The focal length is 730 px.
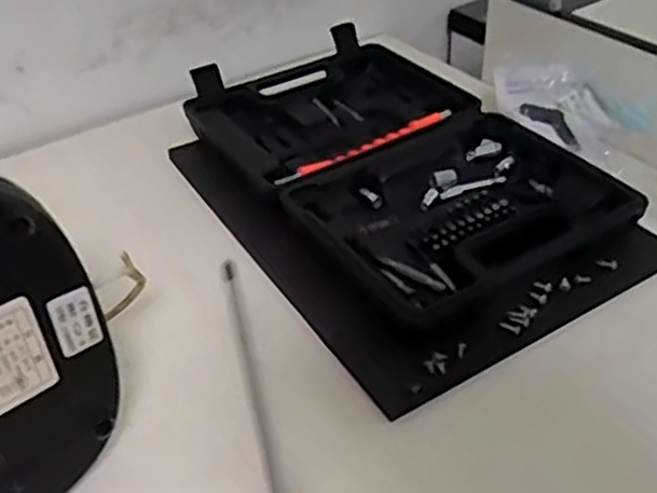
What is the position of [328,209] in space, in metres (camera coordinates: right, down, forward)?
(0.001, -0.026, 0.521)

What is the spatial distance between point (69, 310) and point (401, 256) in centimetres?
21.0

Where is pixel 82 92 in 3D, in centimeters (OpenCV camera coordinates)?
(-22.2, -14.0, 67.4)

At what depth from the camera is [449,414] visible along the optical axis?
41.3 cm

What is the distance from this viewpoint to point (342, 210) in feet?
1.710

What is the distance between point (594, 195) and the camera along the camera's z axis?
1.738ft

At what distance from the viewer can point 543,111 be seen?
2.072 ft

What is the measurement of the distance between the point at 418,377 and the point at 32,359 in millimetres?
206

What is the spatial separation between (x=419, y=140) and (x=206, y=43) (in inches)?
10.18

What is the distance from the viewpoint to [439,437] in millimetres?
404

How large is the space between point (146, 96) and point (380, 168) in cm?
27.6

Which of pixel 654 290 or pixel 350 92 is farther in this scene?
pixel 350 92

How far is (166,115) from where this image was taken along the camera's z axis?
670mm

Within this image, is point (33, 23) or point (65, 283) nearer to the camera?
point (65, 283)

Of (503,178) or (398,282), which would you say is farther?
(503,178)

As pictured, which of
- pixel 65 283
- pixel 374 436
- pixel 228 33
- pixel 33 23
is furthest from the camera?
pixel 228 33

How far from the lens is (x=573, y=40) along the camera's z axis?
23.97 inches

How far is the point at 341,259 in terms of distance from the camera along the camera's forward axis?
0.469m

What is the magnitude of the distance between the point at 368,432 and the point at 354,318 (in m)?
0.082

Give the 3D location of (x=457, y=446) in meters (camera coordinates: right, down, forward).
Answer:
(0.072, 0.111, 0.404)

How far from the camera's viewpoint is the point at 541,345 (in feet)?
1.480

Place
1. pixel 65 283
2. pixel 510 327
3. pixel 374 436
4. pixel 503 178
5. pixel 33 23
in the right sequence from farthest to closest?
pixel 33 23
pixel 503 178
pixel 510 327
pixel 374 436
pixel 65 283

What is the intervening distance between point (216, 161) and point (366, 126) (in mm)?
131
